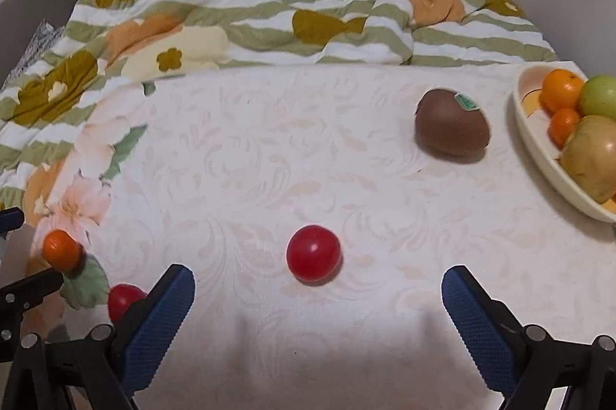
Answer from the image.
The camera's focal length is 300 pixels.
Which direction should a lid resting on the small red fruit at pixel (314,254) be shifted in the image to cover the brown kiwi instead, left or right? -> Right
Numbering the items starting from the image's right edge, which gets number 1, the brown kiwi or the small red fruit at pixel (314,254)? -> The brown kiwi
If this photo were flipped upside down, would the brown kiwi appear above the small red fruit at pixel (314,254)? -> No
